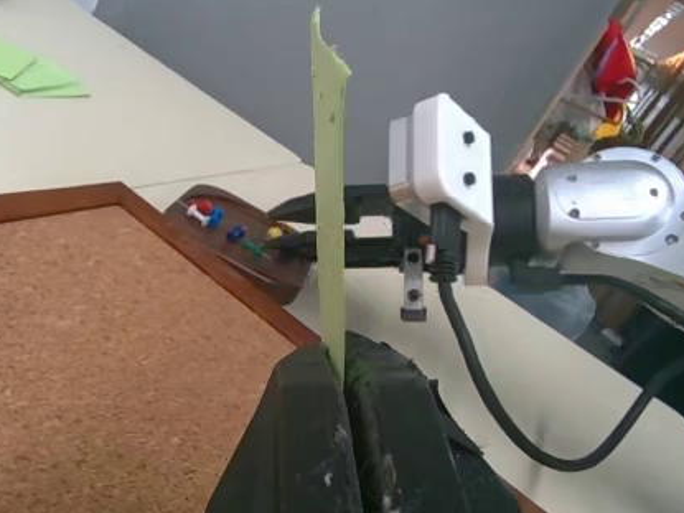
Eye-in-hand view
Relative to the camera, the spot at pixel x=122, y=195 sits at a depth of 13.6 inches.
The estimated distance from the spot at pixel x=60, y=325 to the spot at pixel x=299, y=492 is 7.9 inches.
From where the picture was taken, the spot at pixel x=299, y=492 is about 2.4 inches away.
